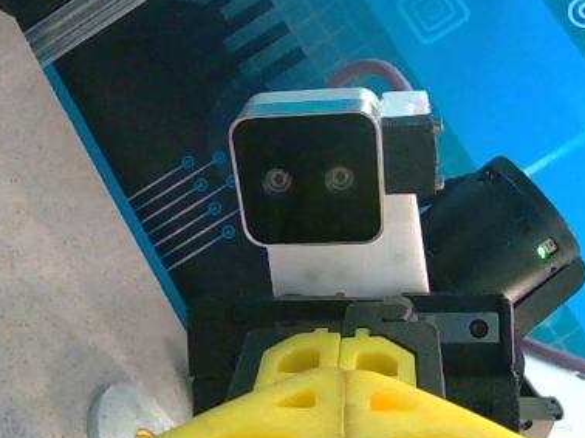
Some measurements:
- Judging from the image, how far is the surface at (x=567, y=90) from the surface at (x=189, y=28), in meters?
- Approximately 0.511 m.
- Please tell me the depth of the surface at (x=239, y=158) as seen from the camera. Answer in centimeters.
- It's roughly 17.2 cm from the lens.
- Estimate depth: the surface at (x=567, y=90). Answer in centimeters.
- About 73.2 cm.
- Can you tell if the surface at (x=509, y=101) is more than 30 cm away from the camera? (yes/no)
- Yes.
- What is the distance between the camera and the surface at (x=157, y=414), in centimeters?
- The camera is 55.0 cm from the surface at (x=157, y=414).
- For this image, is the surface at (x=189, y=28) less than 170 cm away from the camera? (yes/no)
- Yes.
